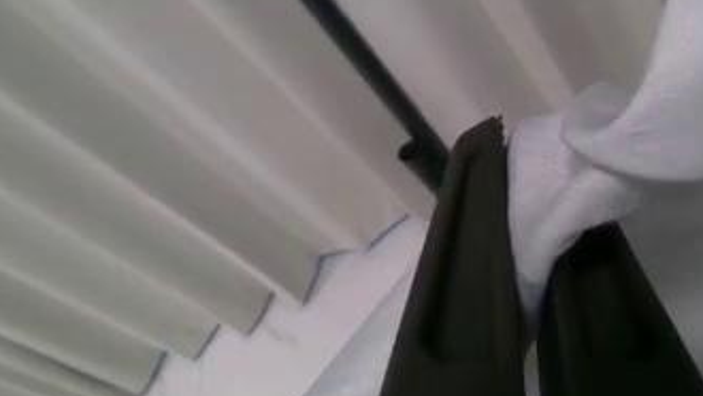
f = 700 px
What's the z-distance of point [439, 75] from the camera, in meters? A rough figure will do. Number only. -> 1.32
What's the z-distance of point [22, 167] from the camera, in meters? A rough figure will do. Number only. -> 1.34
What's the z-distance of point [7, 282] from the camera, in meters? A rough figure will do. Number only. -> 1.54
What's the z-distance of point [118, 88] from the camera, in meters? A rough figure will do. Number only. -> 1.28
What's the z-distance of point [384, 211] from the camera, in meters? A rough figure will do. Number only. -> 1.59
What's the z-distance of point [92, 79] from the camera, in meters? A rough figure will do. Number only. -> 1.26
